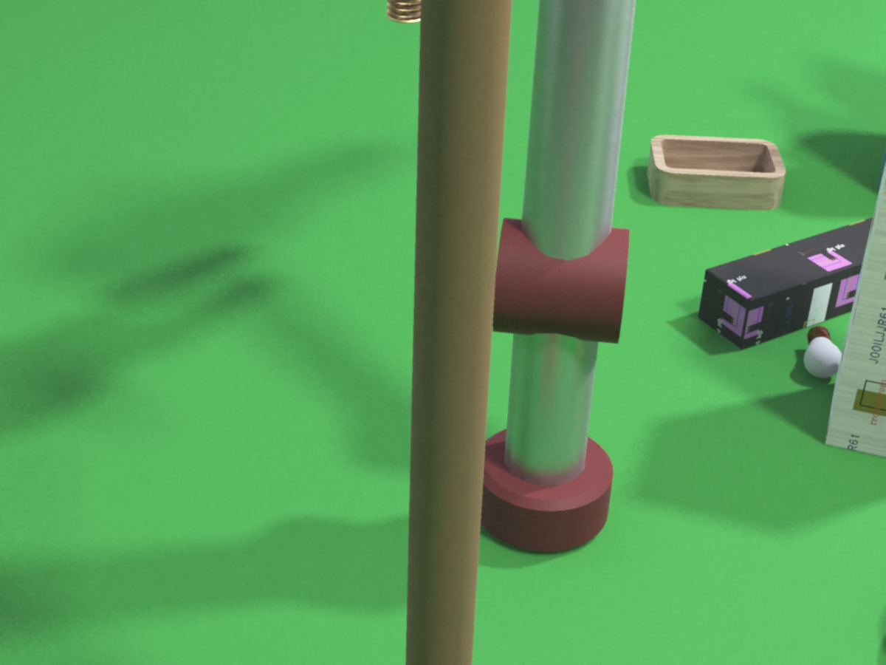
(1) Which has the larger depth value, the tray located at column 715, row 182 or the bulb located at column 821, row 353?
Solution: The tray
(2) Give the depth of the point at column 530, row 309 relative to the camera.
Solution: 641 millimetres
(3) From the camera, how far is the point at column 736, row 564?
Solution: 711 millimetres
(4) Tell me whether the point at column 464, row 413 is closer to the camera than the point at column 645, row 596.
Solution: Yes
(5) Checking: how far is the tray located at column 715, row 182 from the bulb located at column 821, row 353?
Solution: 224 millimetres
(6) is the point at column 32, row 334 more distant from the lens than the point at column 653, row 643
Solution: Yes
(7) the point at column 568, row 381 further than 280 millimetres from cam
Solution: Yes
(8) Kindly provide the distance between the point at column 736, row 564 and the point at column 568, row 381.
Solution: 138 millimetres
